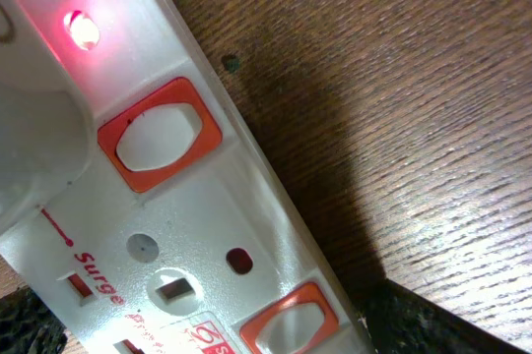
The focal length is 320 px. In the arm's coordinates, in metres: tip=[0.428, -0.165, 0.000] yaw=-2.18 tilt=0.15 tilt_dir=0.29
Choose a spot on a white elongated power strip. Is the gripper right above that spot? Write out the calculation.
White elongated power strip: at (167, 257)
Going straight down, the gripper lands at: (220, 293)
Error right in the image: about -0.010 m
Error up in the image: about 0.025 m
Image right, in the arm's axes = (cos(yaw), sin(yaw)) = (cos(-2.18), sin(-2.18)) = (-0.572, -0.820)
Image up, in the arm's axes = (-sin(yaw), cos(yaw)) = (0.820, -0.572)
Move = error right * image right + error up * image up = -0.010 * (-0.572, -0.820) + 0.025 * (0.820, -0.572) = (0.026, -0.006) m
Target = tip + move = (0.428, -0.165) + (0.026, -0.006) = (0.454, -0.171) m
Distance to move = sqrt(0.026^2 + (-0.006)^2) = 0.027 m
Lined up (within 0.02 m)? 0.027 >= 0.02, so no
